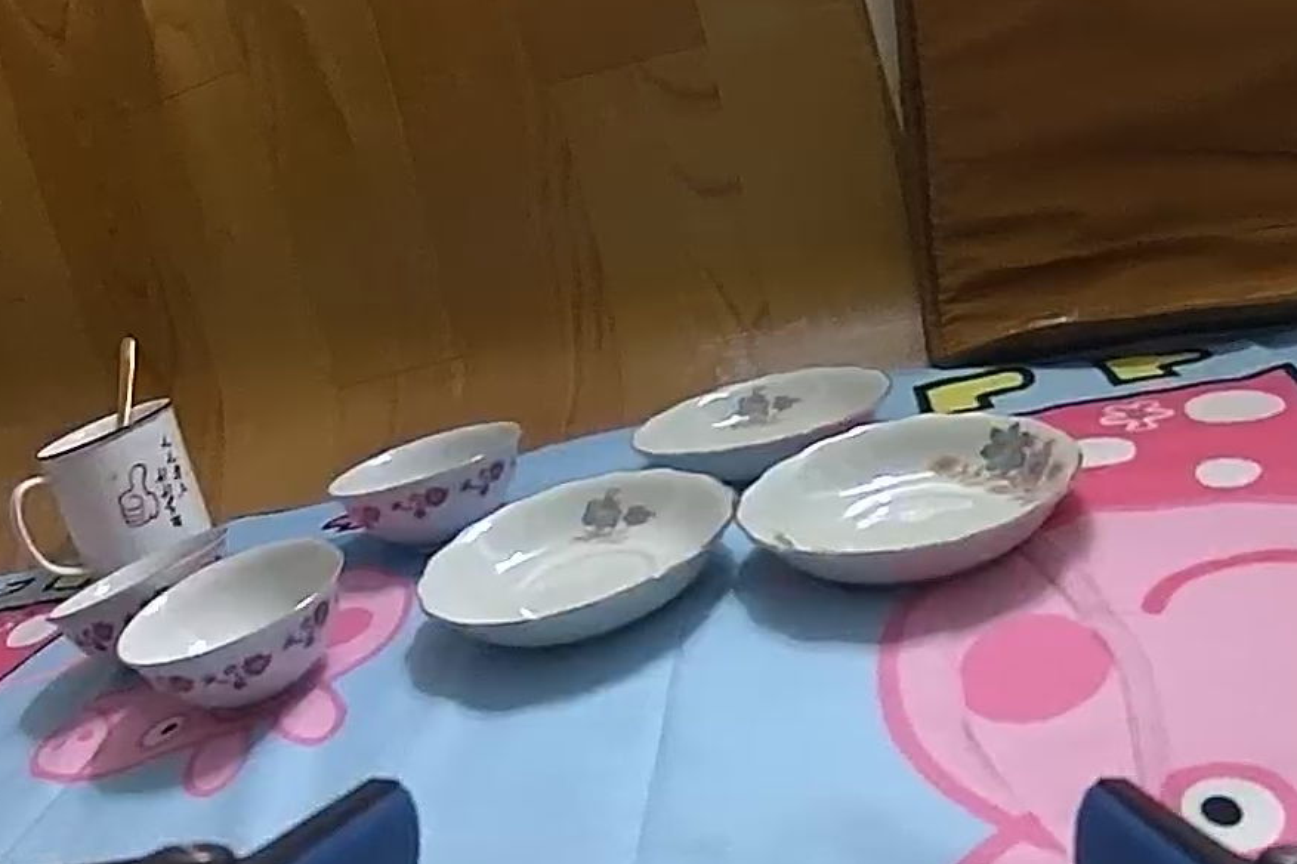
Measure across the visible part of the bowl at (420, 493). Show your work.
Actual span ~ 7.7 cm
Opposite edges: (352, 520), (516, 456)
Span in pixels = sqrt((516 - 352)**2 + (520 - 456)**2) = 176 px
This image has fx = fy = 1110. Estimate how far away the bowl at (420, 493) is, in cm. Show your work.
Distance = focal length * actual span / span in pixels = 1110 * 7.7 / 176 = 48.6 cm
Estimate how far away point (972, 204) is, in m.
0.575
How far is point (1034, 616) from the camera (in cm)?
31.2
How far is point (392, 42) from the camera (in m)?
0.563
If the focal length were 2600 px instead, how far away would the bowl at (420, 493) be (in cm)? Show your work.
Distance = focal length * actual span / span in pixels = 2600 * 7.7 / 176 = 113.8 cm
